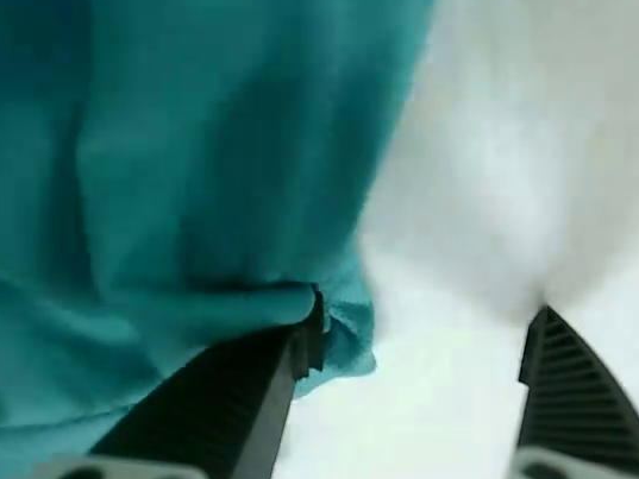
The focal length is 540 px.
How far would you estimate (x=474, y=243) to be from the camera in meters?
0.111

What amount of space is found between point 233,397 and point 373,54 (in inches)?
2.55

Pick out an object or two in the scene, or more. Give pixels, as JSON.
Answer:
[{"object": "teal shirt", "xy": [173, 151]}]

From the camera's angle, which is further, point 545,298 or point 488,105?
point 545,298

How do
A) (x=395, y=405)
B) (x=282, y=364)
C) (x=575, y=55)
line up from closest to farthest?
(x=575, y=55)
(x=282, y=364)
(x=395, y=405)

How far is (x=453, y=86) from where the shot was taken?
9.3 cm

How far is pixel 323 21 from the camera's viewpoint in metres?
0.089

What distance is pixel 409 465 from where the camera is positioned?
0.164 metres

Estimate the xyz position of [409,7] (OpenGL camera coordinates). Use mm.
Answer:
(14, 37, -85)

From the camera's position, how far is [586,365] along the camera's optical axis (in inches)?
3.91

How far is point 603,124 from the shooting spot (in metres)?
0.090

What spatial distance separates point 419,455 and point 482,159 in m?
0.100

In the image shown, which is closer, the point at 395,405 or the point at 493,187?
the point at 493,187

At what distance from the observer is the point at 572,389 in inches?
3.67

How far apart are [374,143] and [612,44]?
0.042 m

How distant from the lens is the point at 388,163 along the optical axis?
0.104 metres

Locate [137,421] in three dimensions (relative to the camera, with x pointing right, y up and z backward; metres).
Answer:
(-0.030, -0.030, -0.090)

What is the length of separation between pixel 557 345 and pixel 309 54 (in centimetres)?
7.4
